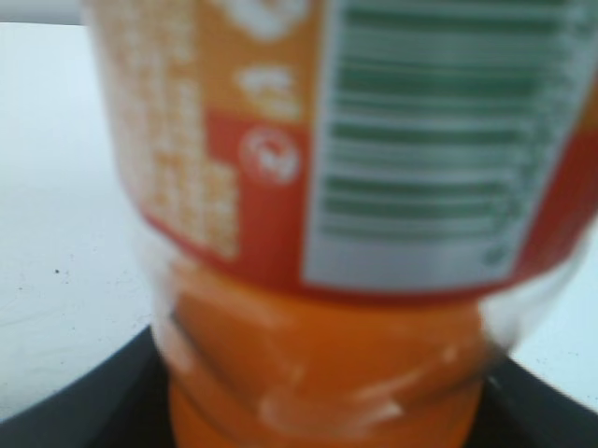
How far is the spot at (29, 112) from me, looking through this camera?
10.1 inches.
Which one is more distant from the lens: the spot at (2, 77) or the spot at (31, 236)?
The spot at (2, 77).
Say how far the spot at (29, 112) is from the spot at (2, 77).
1.3 inches.
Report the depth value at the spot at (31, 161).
8.8 inches.
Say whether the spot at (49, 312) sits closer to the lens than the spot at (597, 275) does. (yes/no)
Yes.
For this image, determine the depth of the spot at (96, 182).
8.4 inches.
